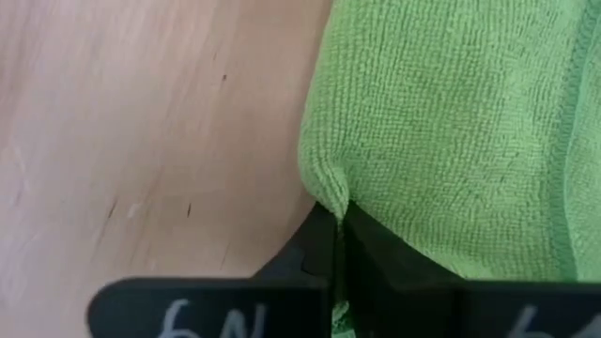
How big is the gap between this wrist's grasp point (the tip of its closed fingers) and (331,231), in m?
0.03

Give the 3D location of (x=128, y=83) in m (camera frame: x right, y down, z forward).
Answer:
(-0.047, -0.024, 0.082)

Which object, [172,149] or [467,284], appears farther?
[172,149]

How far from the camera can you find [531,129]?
0.10m

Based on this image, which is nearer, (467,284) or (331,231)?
(467,284)

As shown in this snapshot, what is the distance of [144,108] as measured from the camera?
0.08m

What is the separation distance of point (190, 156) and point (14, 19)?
5.4cm

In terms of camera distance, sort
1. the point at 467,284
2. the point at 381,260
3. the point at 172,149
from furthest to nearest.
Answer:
the point at 172,149 → the point at 381,260 → the point at 467,284

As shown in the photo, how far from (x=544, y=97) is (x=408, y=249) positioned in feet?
0.25

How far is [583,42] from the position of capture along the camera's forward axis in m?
0.10

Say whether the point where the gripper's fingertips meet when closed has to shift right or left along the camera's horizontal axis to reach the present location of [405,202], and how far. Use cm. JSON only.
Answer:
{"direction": "right", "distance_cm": 2.3}

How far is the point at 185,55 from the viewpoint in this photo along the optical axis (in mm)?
83

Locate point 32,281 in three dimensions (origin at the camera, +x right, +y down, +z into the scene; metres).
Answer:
(-0.075, 0.031, 0.085)

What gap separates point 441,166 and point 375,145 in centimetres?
2.3

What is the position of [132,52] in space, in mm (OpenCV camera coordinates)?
(-45, -32, 82)

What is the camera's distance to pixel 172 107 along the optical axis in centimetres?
8.5

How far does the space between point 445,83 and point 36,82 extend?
0.12m

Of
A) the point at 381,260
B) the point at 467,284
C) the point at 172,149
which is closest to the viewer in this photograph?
the point at 467,284

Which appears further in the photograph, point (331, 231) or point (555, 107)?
point (555, 107)

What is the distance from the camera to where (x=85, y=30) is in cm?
7.9

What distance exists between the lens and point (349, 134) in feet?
0.30

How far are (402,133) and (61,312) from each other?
11.4 cm

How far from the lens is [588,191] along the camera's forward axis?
0.10 meters

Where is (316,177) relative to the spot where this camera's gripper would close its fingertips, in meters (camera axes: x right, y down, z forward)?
(-0.006, -0.016, -0.019)

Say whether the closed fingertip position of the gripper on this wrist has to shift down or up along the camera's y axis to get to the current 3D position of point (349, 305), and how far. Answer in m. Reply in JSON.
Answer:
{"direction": "down", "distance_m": 0.020}

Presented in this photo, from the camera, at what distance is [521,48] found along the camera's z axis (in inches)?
3.79

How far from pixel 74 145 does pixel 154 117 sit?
2.2 cm
